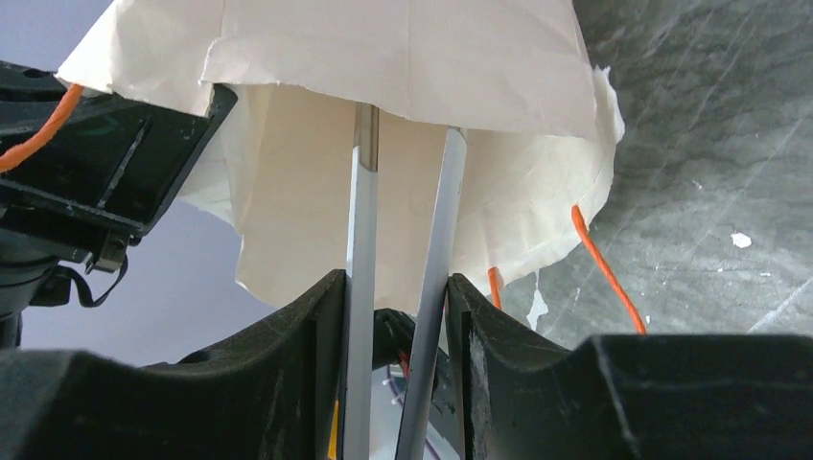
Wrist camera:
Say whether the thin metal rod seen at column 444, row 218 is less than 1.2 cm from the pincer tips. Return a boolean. false
